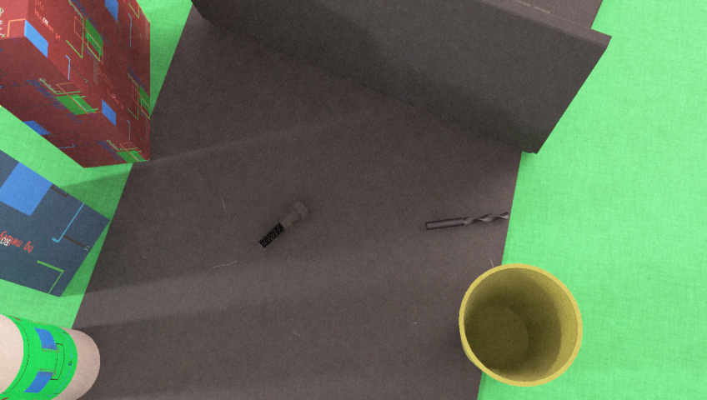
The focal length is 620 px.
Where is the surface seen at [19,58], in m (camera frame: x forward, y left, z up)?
(0.400, 0.214, 0.090)

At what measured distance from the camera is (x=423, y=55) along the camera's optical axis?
46.0 cm

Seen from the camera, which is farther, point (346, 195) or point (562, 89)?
point (346, 195)

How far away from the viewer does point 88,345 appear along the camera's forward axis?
51.2cm

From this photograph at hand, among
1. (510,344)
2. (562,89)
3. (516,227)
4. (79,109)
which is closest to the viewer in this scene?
(562,89)

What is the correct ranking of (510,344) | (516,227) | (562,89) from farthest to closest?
(516,227) → (510,344) → (562,89)

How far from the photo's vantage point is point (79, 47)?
452 mm

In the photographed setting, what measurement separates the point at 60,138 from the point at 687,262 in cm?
53.1

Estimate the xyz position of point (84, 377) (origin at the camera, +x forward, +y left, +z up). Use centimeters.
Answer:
(49.8, 21.5, -14.1)

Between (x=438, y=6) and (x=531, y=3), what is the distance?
24.8cm

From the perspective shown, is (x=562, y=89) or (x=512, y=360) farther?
(x=512, y=360)

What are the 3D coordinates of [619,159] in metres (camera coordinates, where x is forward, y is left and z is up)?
(0.553, -0.236, 0.036)

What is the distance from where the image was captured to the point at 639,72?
22.75 inches

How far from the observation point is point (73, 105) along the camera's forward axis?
0.464 m

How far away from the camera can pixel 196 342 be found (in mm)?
523

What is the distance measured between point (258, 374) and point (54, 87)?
0.881ft

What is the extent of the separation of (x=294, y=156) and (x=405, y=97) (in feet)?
0.373

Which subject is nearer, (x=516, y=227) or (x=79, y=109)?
(x=79, y=109)

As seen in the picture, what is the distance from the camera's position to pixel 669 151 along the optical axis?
0.553 metres

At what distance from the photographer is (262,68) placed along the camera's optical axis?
0.599 meters

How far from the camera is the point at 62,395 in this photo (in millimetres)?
483

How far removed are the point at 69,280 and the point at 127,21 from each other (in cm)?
23.5

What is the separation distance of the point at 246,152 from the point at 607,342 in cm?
35.0
